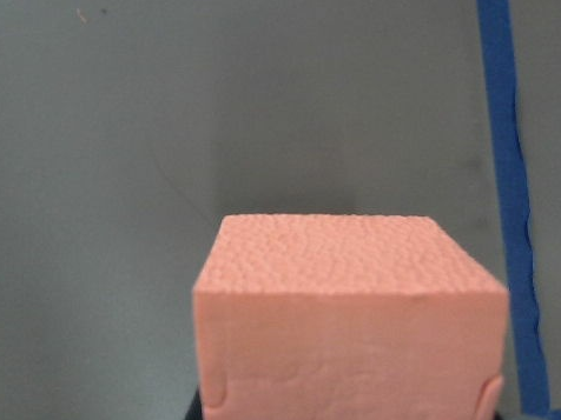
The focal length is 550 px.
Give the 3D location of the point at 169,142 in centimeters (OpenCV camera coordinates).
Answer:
(-3.7, -2.2, 18.0)

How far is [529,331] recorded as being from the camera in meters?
0.183

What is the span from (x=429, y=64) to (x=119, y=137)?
10.3cm

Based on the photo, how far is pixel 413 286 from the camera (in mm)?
112

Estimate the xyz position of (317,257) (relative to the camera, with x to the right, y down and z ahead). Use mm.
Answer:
(9, 11, 128)

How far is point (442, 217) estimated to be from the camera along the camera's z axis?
0.587 ft

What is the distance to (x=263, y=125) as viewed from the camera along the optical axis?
0.177 metres

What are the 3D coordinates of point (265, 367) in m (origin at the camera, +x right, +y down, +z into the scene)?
(-0.003, 0.031, 0.109)

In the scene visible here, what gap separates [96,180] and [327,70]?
0.084 m

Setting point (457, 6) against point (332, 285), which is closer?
point (332, 285)

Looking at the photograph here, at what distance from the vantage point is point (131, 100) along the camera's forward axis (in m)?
0.178

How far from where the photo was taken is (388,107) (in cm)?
17.5

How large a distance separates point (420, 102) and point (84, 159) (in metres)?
0.112

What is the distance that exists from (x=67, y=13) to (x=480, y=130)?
13.8 cm

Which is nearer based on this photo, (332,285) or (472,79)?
(332,285)

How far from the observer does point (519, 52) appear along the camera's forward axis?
17.0cm

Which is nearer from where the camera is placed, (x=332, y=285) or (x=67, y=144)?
(x=332, y=285)

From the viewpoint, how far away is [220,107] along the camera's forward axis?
0.582ft

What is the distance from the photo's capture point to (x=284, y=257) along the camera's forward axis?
126 millimetres

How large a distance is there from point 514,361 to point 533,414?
2.0 cm

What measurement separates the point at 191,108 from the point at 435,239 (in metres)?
0.087
